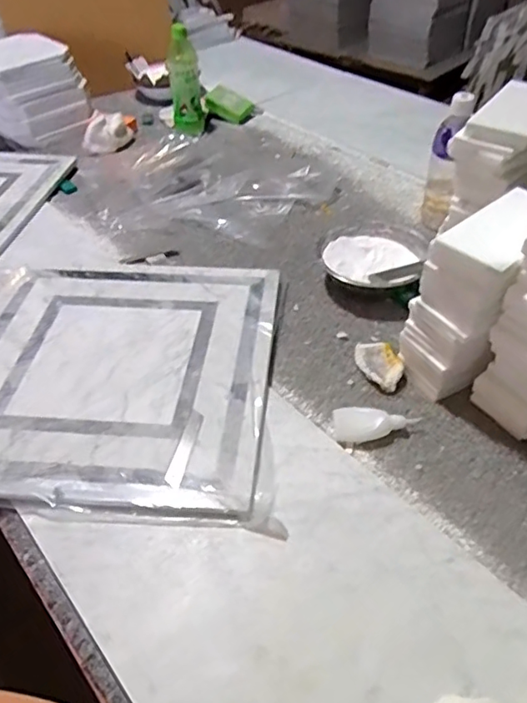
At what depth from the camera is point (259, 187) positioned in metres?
1.067

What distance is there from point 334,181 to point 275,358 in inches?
19.00

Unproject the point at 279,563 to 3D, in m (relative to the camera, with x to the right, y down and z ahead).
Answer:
(0.015, 0.199, 0.529)

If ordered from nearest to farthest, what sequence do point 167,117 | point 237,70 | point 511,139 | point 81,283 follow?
point 511,139
point 81,283
point 167,117
point 237,70

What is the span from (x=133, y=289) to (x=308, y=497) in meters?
0.418

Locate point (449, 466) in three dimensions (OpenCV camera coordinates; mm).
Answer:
(204, 125, 612)

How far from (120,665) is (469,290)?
0.473 metres

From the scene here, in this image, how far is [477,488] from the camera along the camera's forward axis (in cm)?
59.3

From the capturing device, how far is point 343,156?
1.158 m

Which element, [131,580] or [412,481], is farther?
[412,481]

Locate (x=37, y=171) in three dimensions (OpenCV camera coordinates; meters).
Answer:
(-0.453, -0.361, 1.126)

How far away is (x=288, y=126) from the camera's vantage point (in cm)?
127.9

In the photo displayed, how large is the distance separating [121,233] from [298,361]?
43.3cm

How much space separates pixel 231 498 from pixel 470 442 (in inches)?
10.97

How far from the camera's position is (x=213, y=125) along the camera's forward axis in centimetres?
127.6

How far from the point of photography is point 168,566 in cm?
53.5

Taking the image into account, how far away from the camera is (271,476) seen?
60.2 cm

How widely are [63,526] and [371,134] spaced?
3.324 ft

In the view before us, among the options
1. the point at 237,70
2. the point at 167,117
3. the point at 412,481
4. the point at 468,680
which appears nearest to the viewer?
the point at 468,680

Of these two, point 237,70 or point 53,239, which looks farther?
point 237,70

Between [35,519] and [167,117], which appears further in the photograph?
[167,117]

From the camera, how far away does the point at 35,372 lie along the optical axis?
70.6 cm

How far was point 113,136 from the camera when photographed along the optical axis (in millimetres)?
1194
